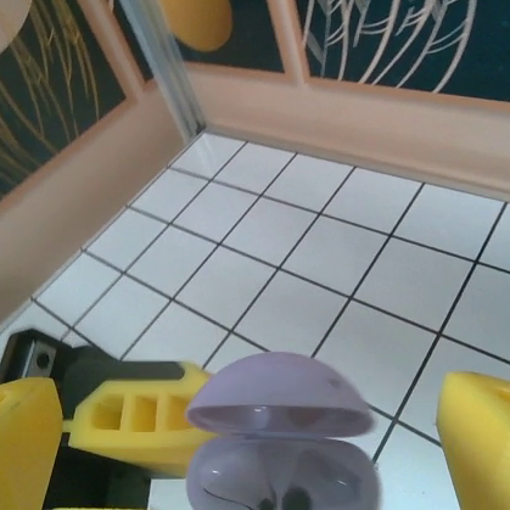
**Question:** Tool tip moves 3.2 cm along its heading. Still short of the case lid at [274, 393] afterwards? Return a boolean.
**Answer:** False

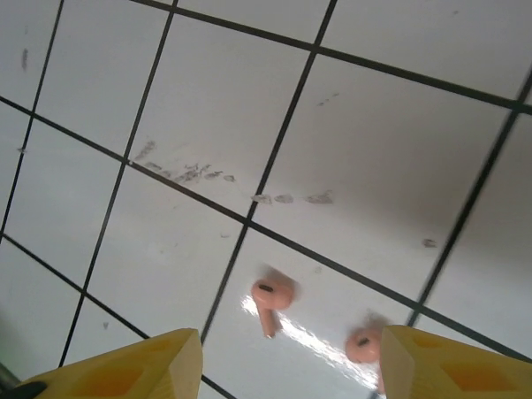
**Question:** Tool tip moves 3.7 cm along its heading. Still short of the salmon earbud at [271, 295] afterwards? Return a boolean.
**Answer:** True

